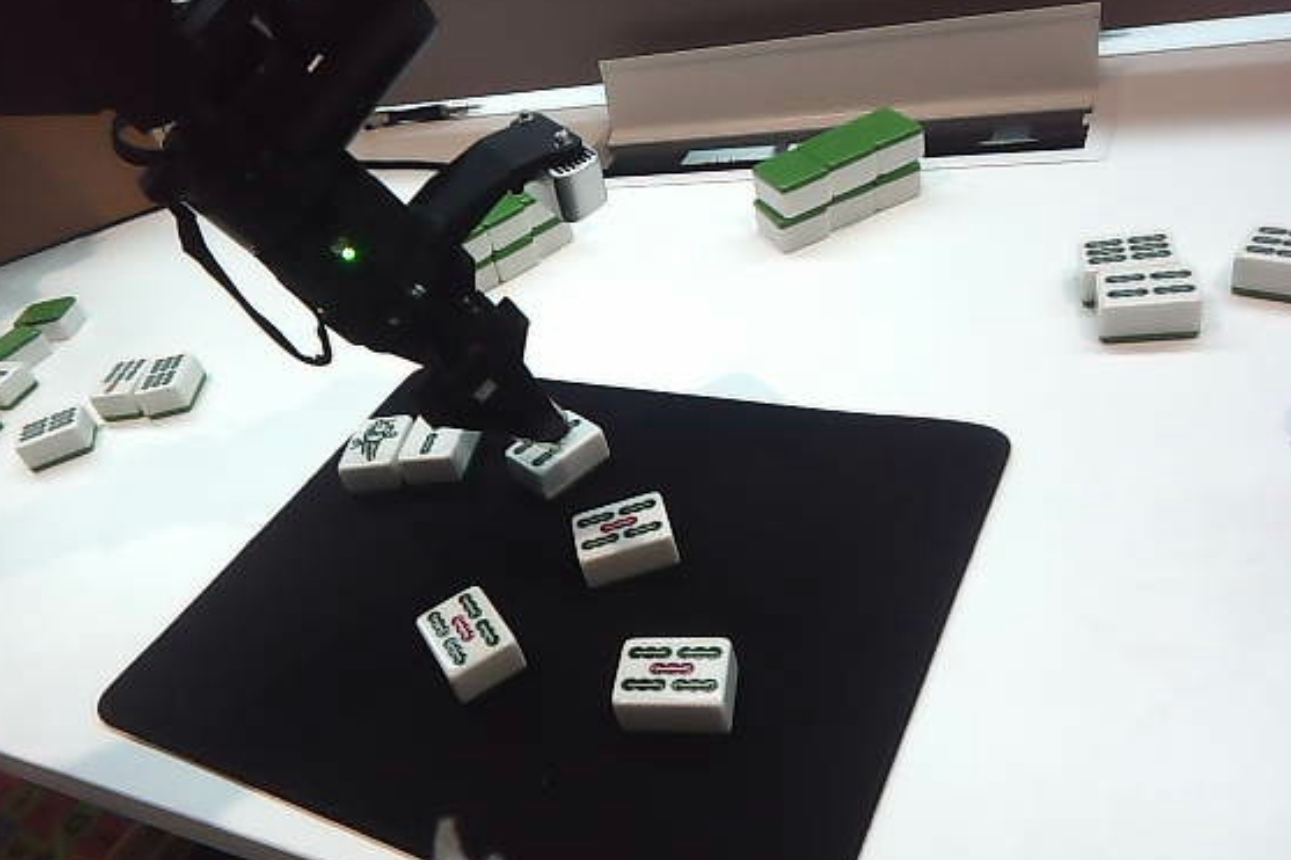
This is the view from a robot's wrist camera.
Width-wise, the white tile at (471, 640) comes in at 32 mm.
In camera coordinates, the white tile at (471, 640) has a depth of 446 mm.
